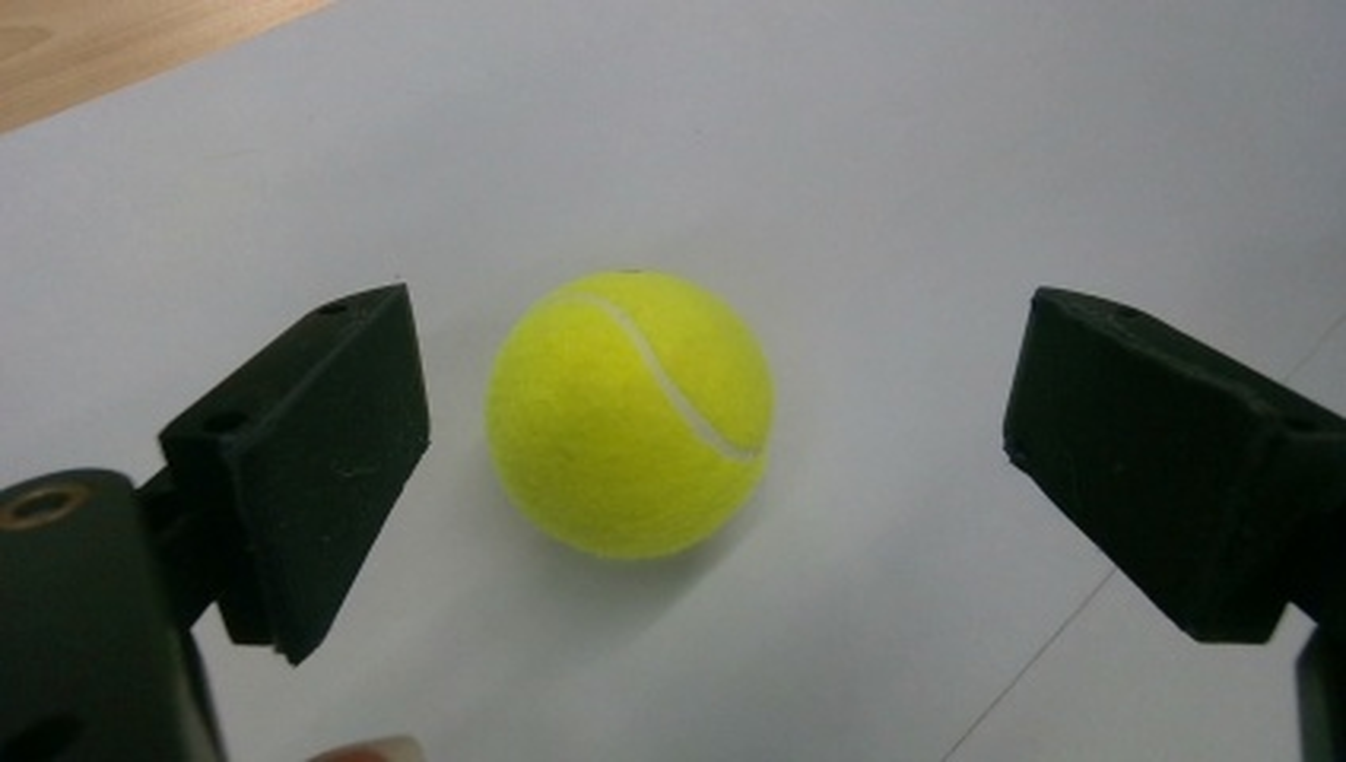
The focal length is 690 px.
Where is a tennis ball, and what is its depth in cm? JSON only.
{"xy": [630, 417], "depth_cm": 13.1}
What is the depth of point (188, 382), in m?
0.181
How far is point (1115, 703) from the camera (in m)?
0.184
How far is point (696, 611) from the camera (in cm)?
17.6
